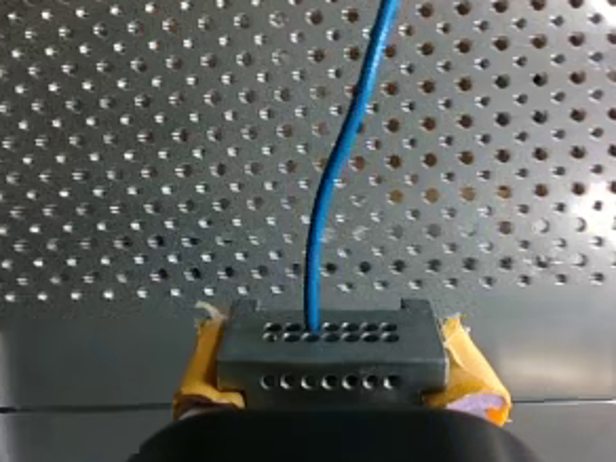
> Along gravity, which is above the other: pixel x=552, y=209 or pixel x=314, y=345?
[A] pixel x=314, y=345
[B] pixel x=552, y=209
[A] pixel x=314, y=345
